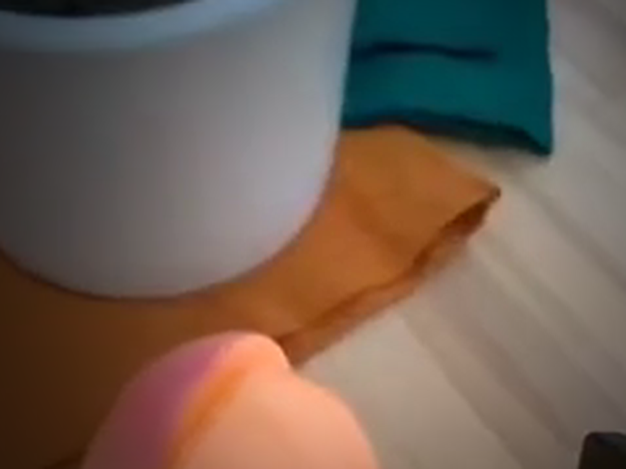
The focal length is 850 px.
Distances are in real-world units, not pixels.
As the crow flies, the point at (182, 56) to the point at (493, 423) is ten centimetres.
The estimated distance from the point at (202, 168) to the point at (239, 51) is three centimetres.
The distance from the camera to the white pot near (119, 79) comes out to fourteen centimetres.
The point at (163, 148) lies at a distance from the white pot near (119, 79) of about two centimetres.
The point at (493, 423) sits eighteen centimetres from the camera.
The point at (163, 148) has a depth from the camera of fifteen centimetres.
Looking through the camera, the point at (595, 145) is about twenty-three centimetres away.
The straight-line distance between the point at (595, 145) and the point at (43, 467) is sixteen centimetres.
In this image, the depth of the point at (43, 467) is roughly sixteen centimetres.
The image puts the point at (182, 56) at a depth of fourteen centimetres.
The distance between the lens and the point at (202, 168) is sixteen centimetres.
